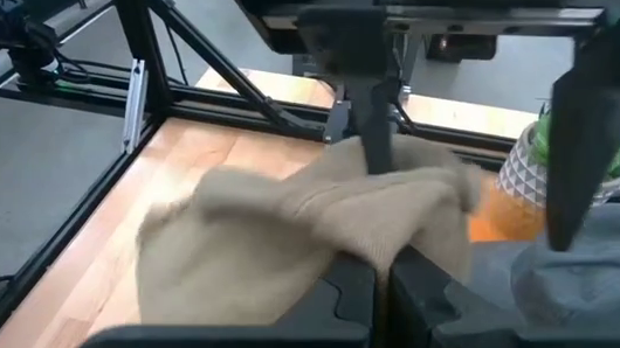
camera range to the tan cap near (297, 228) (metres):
0.103
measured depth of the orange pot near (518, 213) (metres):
0.504
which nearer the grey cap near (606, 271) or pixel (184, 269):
pixel (184, 269)
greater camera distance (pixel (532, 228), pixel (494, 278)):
pixel (532, 228)
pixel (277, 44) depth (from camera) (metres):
0.178
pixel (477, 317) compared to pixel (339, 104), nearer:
pixel (477, 317)
